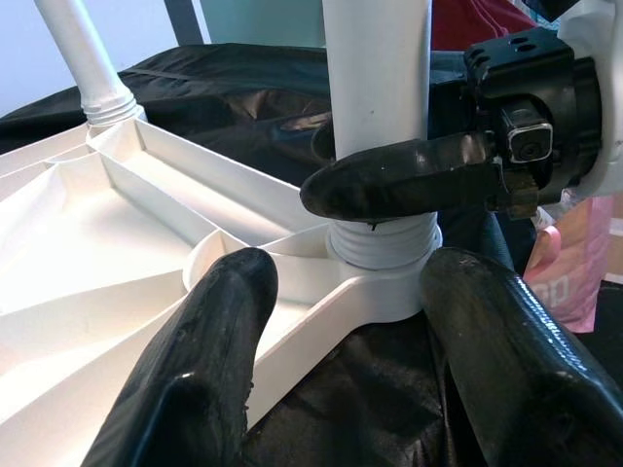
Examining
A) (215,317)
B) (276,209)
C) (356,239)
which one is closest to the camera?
(215,317)

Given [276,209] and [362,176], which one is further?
[276,209]

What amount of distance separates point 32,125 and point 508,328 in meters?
0.48

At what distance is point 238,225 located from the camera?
228 millimetres

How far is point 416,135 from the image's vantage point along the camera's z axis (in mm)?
131

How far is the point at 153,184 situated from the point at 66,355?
0.361ft

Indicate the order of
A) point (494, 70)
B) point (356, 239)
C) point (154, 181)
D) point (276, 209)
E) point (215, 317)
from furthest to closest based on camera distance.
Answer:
1. point (154, 181)
2. point (276, 209)
3. point (356, 239)
4. point (494, 70)
5. point (215, 317)

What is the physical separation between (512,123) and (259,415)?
13.0 cm

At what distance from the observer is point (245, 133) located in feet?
1.03

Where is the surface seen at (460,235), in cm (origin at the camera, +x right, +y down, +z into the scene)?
(7.1, 0.2, 19.6)

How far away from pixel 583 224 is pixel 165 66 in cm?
69.7

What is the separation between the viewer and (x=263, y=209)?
0.23 meters

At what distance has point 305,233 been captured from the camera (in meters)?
0.17

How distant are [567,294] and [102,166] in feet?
2.41

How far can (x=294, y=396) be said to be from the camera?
0.15 metres

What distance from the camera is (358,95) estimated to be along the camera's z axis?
0.12m

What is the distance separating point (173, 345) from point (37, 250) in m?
0.22

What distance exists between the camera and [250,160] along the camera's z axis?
289 mm

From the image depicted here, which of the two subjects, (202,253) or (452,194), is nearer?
(452,194)

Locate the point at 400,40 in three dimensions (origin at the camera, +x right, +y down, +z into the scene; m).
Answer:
(0.024, -0.055, 0.113)

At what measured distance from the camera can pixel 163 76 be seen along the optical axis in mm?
481

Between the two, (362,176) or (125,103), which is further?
(125,103)

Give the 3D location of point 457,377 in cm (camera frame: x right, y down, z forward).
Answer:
(2.9, 3.1, 8.3)
